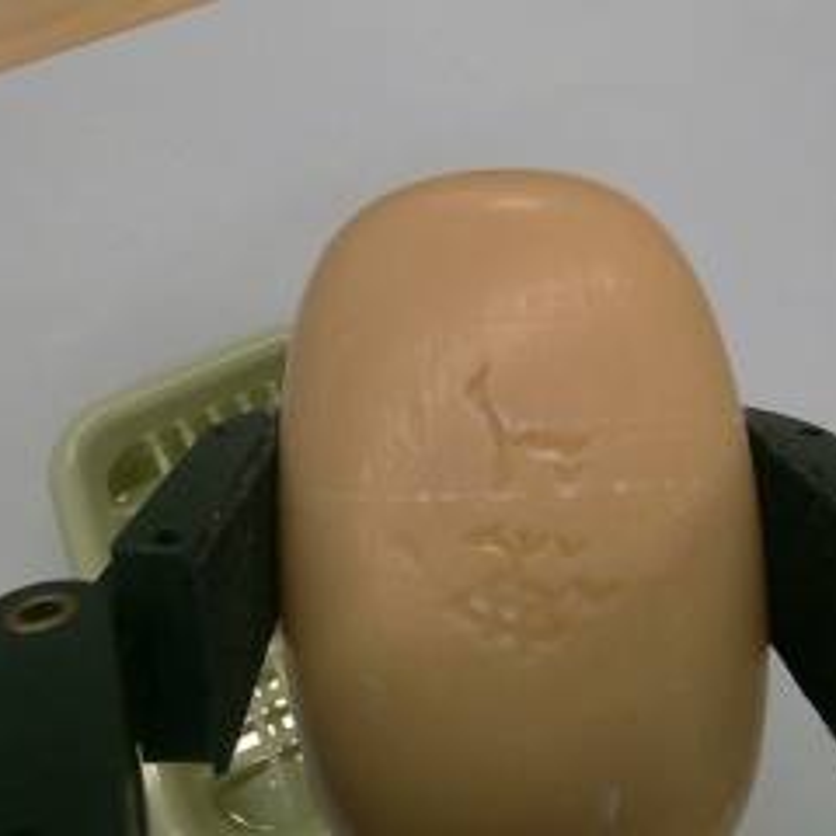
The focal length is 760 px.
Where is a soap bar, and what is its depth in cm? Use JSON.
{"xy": [524, 534], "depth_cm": 7.3}
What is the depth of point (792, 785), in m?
0.18
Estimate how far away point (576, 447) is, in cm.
7.5
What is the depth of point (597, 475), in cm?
7.5
